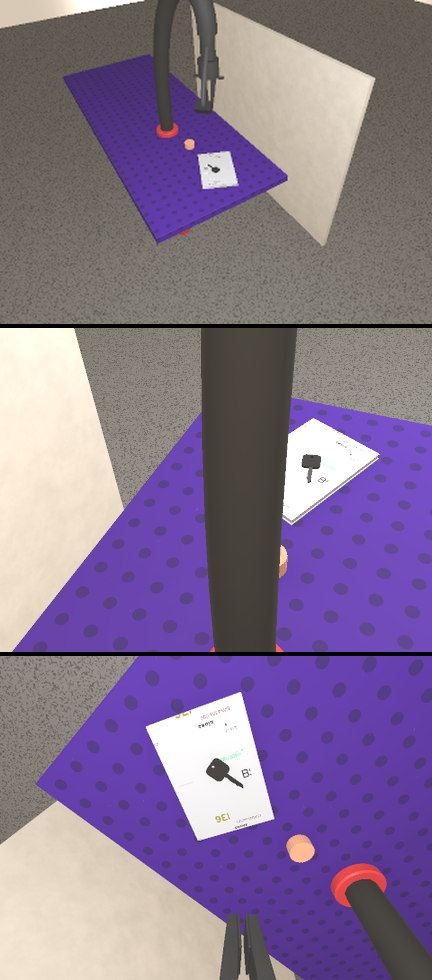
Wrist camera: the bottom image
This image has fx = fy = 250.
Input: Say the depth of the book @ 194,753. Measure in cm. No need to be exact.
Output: 33
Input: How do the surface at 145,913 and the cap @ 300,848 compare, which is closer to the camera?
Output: cap @ 300,848
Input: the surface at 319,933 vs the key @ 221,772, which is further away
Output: surface at 319,933
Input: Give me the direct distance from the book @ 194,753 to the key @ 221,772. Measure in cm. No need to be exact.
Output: 4
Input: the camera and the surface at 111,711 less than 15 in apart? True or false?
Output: true
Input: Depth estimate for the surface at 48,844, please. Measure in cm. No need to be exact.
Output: 67
